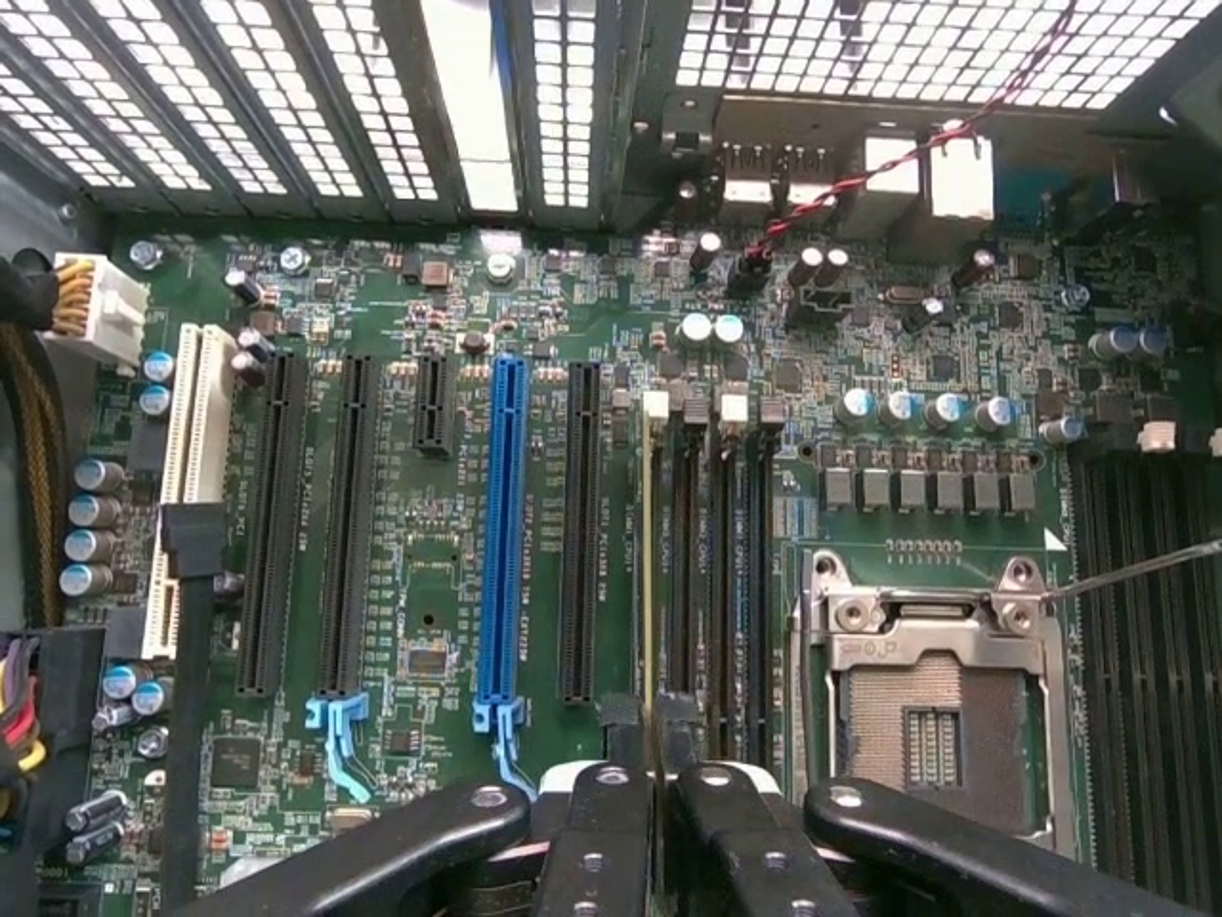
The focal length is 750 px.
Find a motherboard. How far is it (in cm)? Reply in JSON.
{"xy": [537, 482], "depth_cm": 20.7}
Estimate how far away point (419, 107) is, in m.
0.166
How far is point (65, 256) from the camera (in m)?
0.187
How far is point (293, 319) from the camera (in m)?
0.210
